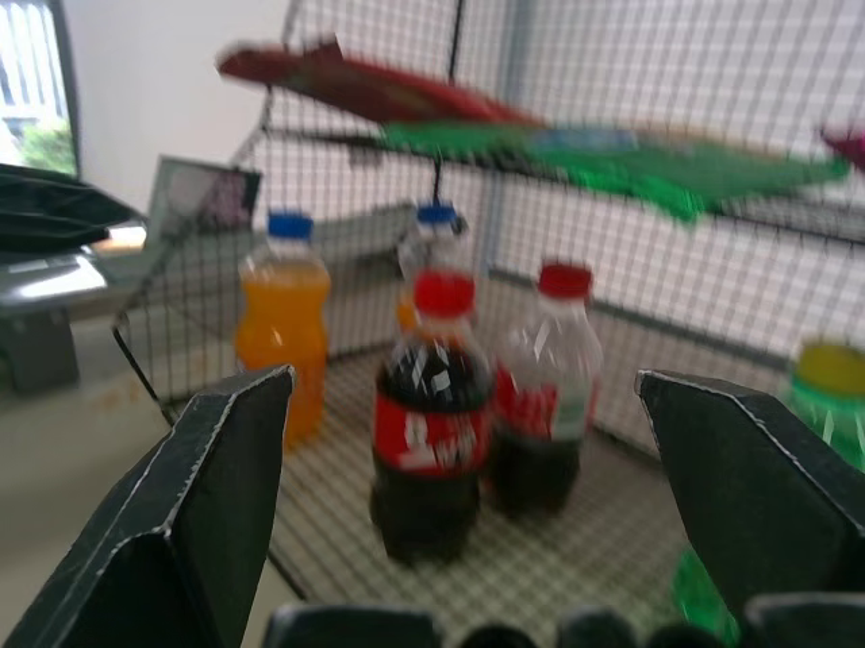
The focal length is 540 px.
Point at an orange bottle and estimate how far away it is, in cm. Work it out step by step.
Position in the image: (284, 276)
Edges: (238, 328), (326, 332)
Apparent size = sqrt((326 - 238)^2 + (332 - 328)^2) = 88 px
Actual size: about 5.6 cm
Distance from the camera = focal length * actual size / apparent size = 540 * 5.6 / 88 = 34.4 cm
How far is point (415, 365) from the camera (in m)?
0.253
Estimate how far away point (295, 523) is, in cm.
30.8
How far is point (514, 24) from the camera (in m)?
0.846
